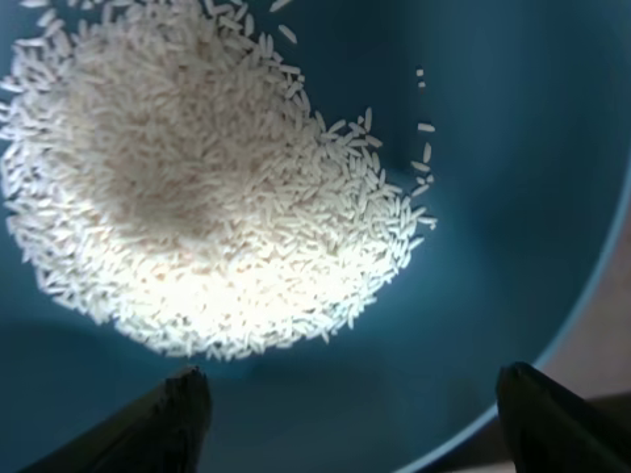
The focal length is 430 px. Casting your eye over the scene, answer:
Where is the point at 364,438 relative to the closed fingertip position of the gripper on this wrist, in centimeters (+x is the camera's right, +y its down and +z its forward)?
(0.8, 2.5, 2.9)

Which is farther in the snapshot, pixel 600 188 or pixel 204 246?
pixel 204 246

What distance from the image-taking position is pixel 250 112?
0.434ft

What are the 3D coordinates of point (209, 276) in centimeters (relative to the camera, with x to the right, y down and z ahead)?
(-3.5, 1.3, 14.4)

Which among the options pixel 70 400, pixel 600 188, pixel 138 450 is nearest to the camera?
pixel 138 450

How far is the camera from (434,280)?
140mm

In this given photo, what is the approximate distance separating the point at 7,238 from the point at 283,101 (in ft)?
0.312

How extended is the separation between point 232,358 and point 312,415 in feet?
0.117

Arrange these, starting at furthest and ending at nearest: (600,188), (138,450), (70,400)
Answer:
(70,400)
(600,188)
(138,450)

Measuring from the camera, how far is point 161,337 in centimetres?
15.0

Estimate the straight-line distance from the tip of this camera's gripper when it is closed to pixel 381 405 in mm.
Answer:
41

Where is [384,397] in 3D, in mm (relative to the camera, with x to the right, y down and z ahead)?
(22, 50, 131)

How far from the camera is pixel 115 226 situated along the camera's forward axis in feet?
0.463

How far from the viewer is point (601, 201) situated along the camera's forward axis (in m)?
0.099

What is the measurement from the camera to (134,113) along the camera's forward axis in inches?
5.33

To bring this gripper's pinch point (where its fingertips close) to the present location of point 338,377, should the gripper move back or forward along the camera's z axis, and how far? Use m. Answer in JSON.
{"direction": "forward", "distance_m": 0.048}

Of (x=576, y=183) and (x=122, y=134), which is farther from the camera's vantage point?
(x=122, y=134)

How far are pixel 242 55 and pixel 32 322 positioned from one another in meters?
0.105

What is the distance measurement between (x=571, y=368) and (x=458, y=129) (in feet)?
0.360

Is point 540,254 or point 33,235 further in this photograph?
point 33,235

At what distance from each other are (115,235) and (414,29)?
114 millimetres

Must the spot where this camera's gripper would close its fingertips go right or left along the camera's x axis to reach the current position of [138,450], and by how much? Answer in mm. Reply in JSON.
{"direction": "left", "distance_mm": 34}

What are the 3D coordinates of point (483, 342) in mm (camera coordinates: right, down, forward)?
(49, 31, 121)

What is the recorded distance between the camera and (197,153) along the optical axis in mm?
137

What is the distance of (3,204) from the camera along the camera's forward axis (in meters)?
0.138

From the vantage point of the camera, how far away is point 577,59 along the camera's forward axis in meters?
0.097
